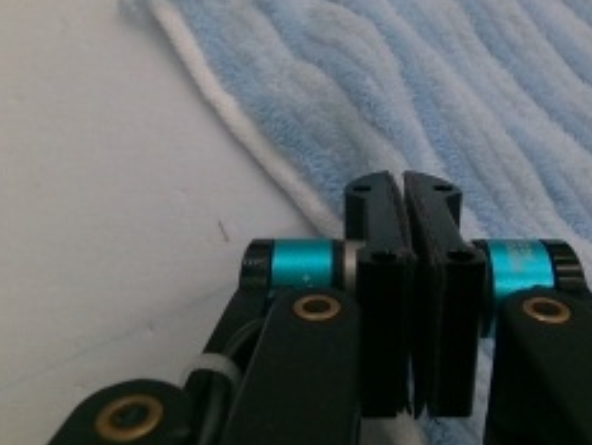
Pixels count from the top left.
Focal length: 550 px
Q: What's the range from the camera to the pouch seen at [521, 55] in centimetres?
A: pouch not visible
Q: How far is the white hem seen at [288, 189] to the surface at [544, 67] in centimetres?
A: 8.5 centimetres
